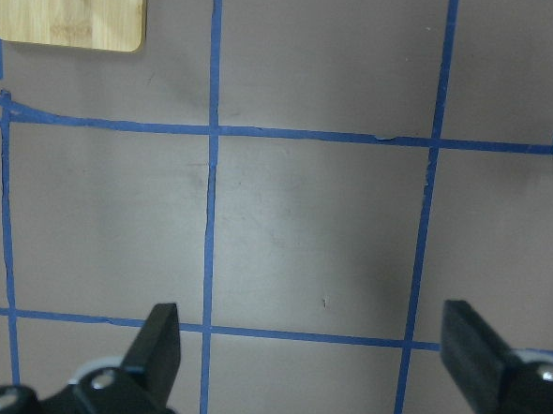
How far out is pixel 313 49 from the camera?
45.2 cm

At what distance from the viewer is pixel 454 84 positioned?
45.3cm

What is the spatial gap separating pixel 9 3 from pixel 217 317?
15.93 inches

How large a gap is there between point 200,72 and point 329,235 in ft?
0.740

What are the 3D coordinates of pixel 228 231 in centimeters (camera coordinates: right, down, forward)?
(-5.5, 2.8, 49.7)

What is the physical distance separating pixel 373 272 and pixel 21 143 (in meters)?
0.420

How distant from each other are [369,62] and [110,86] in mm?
276

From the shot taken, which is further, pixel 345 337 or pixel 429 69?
pixel 345 337

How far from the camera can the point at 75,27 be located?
0.451 metres

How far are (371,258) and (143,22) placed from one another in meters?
0.353

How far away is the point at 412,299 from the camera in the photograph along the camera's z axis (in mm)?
504

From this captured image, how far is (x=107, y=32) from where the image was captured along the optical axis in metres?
0.450

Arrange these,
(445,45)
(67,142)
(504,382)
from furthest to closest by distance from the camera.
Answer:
1. (67,142)
2. (445,45)
3. (504,382)

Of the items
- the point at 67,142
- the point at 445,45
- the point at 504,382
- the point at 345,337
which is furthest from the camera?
the point at 345,337

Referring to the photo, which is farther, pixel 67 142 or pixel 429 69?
pixel 67 142

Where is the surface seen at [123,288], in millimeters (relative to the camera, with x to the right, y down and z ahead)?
(-180, 95, 517)

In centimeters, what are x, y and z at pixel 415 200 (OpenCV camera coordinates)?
(15.3, -0.7, 48.0)

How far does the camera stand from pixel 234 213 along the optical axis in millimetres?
493

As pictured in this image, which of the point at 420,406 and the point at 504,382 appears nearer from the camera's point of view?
the point at 504,382

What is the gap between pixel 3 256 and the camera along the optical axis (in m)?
0.516

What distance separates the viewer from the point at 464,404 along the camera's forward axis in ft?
1.735

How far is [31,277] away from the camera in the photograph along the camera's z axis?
1.707 feet

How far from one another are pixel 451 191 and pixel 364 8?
0.213 m
